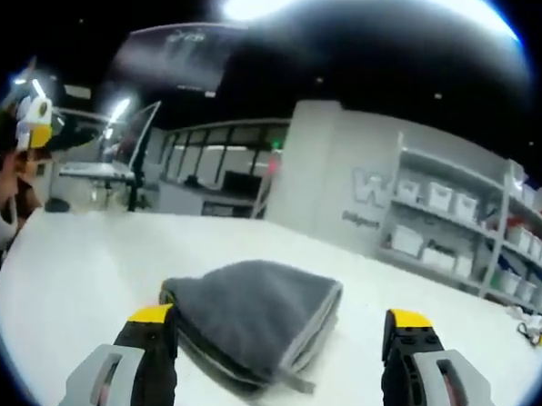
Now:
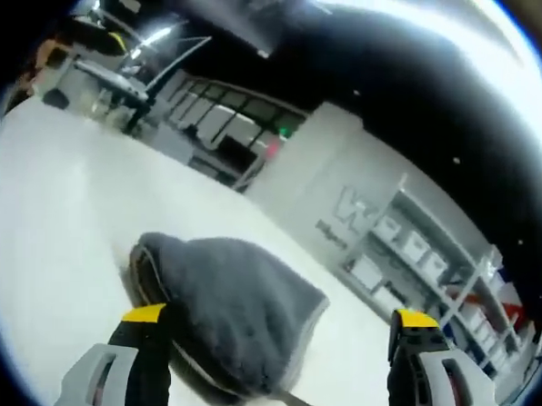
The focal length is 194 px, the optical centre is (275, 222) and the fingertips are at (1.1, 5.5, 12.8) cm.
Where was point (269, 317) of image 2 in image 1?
[271, 313]
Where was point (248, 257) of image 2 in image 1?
[255, 271]
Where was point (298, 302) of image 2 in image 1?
[307, 294]
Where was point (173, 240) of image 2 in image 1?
[186, 279]
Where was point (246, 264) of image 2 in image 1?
[253, 277]
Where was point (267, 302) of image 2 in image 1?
[270, 301]
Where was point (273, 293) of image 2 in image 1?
[276, 293]
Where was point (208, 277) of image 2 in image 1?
[217, 297]
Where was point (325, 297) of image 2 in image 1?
[335, 282]
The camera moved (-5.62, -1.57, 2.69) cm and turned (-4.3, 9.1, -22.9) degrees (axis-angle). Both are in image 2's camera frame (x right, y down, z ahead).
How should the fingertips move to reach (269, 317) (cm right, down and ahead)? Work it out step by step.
Same point in image 1: (271, 313)
Lens distortion: small
Without the rotation = (271, 313) rotated by (4.3, -9.1, 22.9) degrees = (209, 284)
Shift in x = 209 − 269 = -60 px
Pixels from centre = 209 − 275 = -66 px
Depth = (focal length × move right − pixels from centre × move ahead) / shift = (194 × (-5.62) − (-66) × 2.69) / (-60) = (-1090.28 − (-177.54)) / (-60) = -912.74 / (-60) = 15.2 cm
Right of the camera ≈ -0.5 cm
Down from the camera ≈ 8.2 cm
From the fingertips = (right, down, depth) − fingertips = (-0.5, 8.2, 15.2) − (1.1, 5.5, 12.8) = (-1.6, 2.7, 2.4) cm
Between the fingers? no
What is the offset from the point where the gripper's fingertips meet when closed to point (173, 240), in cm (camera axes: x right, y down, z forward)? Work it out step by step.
Same point in image 1: (186, 279)
Lens distortion: too large to triangulate
Depth by eye ≈ 14.4 cm
Right of the camera ≈ -8.5 cm
Down from the camera ≈ 1.5 cm
From the fingertips = (right, down, depth) − fingertips = (-8.5, 1.5, 14.4) − (1.1, 5.5, 12.8) = (-9.6, -4.0, 1.6) cm
Between the fingers? no
